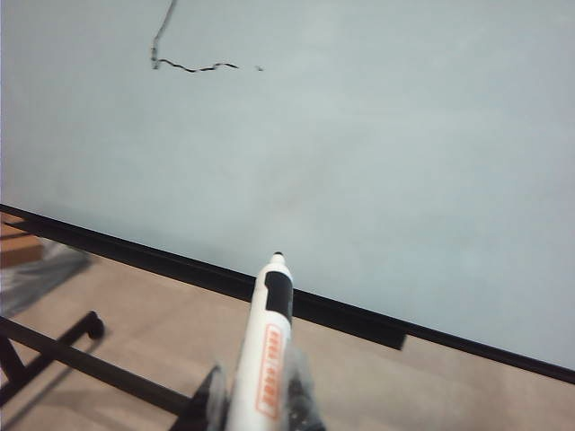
Q1. Distance from the surface at [211, 259] to the surface at [287, 227]? Report lengths in mm.
A1. 134 millimetres

Q2. What is the distance between the camera and the surface at [482, 414]? Report lengths in mm.
A2. 1010 millimetres

Q3. Based on this photo, what's the distance between the surface at [49, 69] and the surface at [491, 355]? Report lengths in mm.
A3. 565 millimetres

Q4. how far away is the surface at [370, 244] from the surface at [552, 252]
Report lengths in mm.
A4. 145 millimetres

